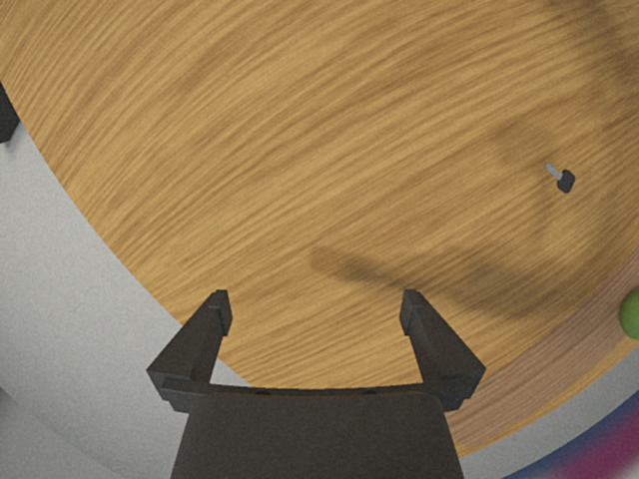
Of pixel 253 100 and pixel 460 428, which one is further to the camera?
pixel 460 428

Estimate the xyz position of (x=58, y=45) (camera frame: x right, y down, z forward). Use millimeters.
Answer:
(-191, -142, 133)

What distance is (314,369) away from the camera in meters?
0.272

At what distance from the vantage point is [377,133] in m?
0.178

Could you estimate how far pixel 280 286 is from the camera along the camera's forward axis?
0.228 metres

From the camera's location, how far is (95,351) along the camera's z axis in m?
1.342

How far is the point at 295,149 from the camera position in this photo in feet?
0.597

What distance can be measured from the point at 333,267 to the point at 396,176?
7.9 cm

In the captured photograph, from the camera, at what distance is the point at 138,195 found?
191 mm

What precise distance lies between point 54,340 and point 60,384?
0.631 meters

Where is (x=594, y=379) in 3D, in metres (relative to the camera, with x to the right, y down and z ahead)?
(0.493, 0.251, 0.350)

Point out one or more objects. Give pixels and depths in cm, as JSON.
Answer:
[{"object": "key", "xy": [562, 178], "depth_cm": 18.7}]

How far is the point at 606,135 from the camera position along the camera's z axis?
171mm

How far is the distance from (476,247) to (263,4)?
225 mm

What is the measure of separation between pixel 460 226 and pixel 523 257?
0.078m

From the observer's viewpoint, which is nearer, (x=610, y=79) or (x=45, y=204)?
(x=610, y=79)

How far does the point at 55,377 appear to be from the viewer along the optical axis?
1523 millimetres

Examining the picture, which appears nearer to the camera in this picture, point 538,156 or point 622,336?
point 538,156
